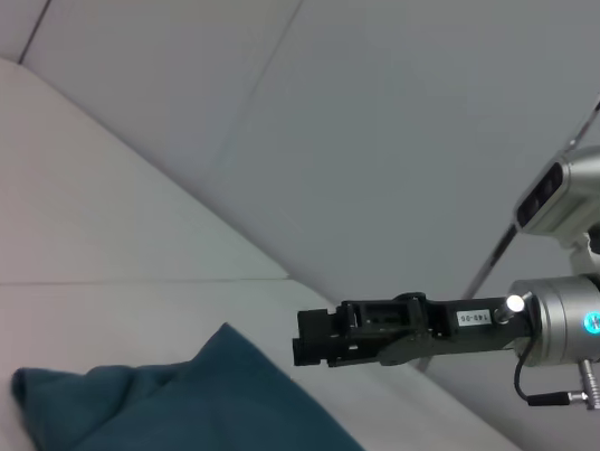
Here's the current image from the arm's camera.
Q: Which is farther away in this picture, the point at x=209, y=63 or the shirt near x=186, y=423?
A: point at x=209, y=63
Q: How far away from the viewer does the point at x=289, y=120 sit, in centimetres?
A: 89.2
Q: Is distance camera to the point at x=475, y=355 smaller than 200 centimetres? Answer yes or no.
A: Yes.
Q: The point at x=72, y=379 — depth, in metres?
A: 0.396
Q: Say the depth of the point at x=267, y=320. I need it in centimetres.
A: 67.3
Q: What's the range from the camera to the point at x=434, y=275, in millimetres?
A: 806
